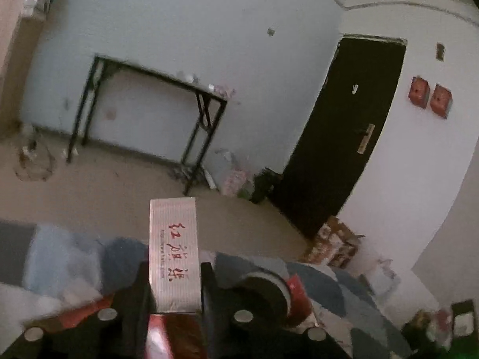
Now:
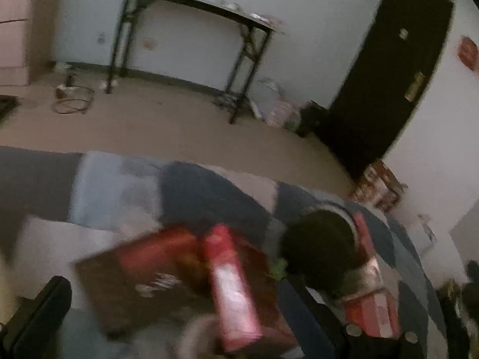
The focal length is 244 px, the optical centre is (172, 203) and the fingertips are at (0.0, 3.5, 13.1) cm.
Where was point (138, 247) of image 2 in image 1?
[79, 314]
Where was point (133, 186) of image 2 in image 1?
[79, 259]
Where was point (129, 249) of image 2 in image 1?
[71, 315]
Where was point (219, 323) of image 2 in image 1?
out of view
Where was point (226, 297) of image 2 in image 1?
[153, 356]
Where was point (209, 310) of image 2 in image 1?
out of view
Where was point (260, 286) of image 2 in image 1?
[187, 347]
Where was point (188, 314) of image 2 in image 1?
out of view
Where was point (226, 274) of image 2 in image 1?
[155, 336]
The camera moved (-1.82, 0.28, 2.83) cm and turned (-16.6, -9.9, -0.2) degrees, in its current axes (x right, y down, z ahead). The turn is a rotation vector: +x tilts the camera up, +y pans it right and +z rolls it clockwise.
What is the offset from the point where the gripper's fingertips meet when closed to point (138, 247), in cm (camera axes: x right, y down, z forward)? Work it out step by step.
In image 1: (79, 314)
Lens distortion: too large to triangulate
Depth ≈ 16.2 cm
Right of the camera = (x − centre x) × depth / focal length = (138 − 172) × 16.2 / 244 = -2.3 cm
Down from the camera = (y − centre y) × depth / focal length = (247 − 203) × 16.2 / 244 = 2.9 cm
Offset = (right, down, depth) − fingertips = (-2.3, 2.9, 16.2) − (0.0, 3.5, 13.1) = (-2.3, -0.6, 3.1) cm
Is that point where the fingertips would close? no
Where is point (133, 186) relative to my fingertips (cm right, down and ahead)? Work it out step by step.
In image 1: (79, 259)
Lens distortion: small
Corrected for the turn = (79, 259) rotated by (16.6, 9.9, 0.2) degrees = (126, 186)
Parallax in x = 126 − 133 = -7 px, too small to triangulate
Depth ≈ 22.4 cm
Right of the camera = (x − centre x) × depth / focal length = (133 − 172) × 22.4 / 244 = -3.6 cm
Down from the camera = (y − centre y) × depth / focal length = (186 − 203) × 22.4 / 244 = -1.6 cm
Offset = (right, down, depth) − fingertips = (-3.6, -1.6, 22.4) − (0.0, 3.5, 13.1) = (-3.6, -5.1, 9.3) cm
Is that point where the fingertips would close? no
